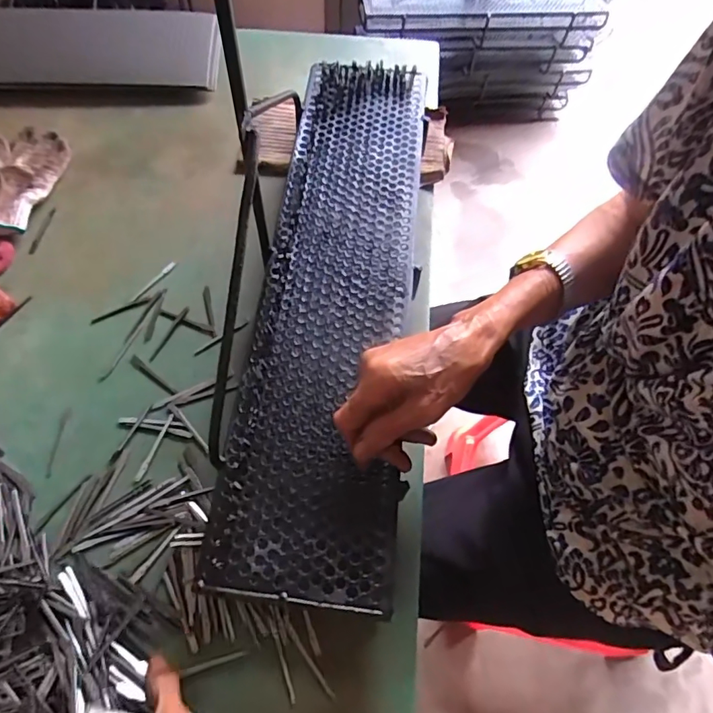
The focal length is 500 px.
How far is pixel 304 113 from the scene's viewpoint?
0.58 meters

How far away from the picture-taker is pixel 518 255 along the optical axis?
5.051 feet

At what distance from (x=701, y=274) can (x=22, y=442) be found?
54.9cm

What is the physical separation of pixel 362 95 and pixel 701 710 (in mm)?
1139

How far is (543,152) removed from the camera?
159.3 centimetres

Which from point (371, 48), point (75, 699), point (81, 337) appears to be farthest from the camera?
point (371, 48)

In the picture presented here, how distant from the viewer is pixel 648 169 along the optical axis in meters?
0.35

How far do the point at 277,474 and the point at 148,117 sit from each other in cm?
56.0

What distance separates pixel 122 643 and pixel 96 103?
685mm

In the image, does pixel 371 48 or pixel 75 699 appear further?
pixel 371 48

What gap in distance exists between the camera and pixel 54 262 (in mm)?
568

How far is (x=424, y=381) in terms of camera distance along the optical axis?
35.3 centimetres

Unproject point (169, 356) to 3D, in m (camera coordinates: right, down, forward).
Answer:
(-0.196, 0.000, 0.511)

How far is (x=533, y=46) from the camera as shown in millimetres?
1366

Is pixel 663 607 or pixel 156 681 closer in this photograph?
pixel 156 681

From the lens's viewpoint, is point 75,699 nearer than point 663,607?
Yes

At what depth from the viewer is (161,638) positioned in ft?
1.29

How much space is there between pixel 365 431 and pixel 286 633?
0.18m

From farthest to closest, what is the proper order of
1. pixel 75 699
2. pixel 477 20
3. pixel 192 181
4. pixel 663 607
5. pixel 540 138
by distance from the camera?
pixel 540 138, pixel 477 20, pixel 192 181, pixel 663 607, pixel 75 699

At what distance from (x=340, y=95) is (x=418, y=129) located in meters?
0.11

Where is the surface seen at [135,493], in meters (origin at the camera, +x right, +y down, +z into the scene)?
(-0.201, 0.124, 0.444)

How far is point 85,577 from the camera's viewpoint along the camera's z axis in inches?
16.18

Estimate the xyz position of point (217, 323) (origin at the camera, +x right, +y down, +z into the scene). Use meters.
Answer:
(-0.150, -0.036, 0.529)
